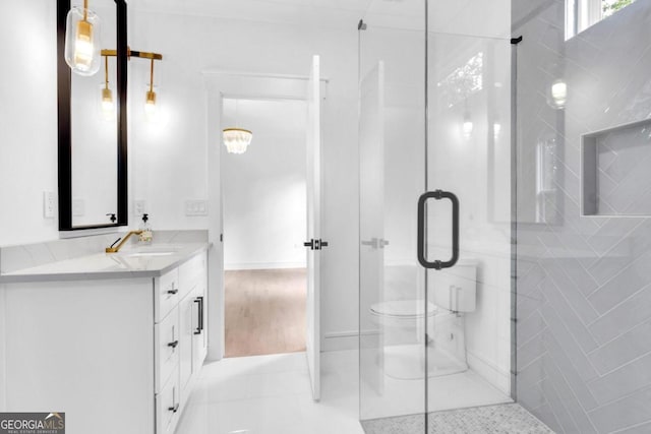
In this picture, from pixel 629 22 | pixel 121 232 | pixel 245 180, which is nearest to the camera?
pixel 629 22

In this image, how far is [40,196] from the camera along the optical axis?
4.99 feet

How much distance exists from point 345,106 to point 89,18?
1.69 metres

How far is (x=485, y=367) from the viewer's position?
123 centimetres

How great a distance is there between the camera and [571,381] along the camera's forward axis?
0.98 m

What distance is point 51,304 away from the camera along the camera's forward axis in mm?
1265

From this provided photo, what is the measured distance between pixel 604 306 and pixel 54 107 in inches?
92.7

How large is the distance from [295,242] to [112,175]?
431 centimetres

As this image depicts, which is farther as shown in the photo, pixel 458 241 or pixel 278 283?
pixel 278 283

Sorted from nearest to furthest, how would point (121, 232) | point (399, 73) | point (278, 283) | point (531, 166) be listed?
point (531, 166) → point (399, 73) → point (121, 232) → point (278, 283)

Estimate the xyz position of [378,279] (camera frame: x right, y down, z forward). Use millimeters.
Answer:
(265, 308, 1621)

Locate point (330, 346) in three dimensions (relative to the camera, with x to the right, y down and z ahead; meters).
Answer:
(0.04, 1.03, 2.60)

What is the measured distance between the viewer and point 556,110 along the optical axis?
3.29ft

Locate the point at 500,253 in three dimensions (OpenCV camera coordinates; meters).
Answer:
(0.66, 0.14, 1.22)

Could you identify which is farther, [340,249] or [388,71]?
[340,249]

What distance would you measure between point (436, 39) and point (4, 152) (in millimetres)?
1766

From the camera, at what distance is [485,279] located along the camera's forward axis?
1.24 metres

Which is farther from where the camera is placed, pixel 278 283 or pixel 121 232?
pixel 278 283

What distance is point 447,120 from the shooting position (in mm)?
1217

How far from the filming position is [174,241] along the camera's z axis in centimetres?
243

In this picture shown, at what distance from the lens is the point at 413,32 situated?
51.0 inches

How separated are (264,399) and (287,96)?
218cm

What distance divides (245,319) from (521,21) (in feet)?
10.4
